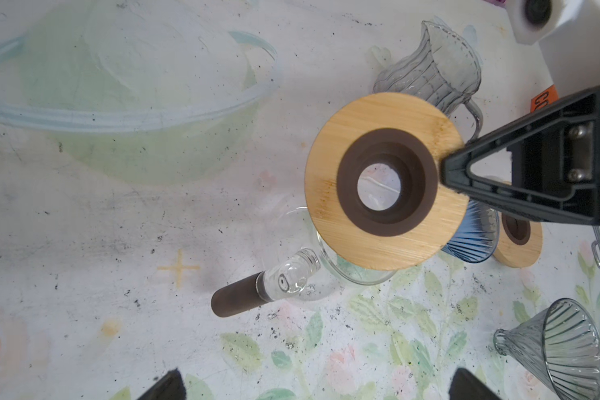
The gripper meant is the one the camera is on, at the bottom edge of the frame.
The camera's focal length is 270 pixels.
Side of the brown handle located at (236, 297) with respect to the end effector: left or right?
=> left
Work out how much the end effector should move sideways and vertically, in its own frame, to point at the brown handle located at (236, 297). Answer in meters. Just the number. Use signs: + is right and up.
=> [-0.057, -0.036]
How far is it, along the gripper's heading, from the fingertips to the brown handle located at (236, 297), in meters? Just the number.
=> 0.091
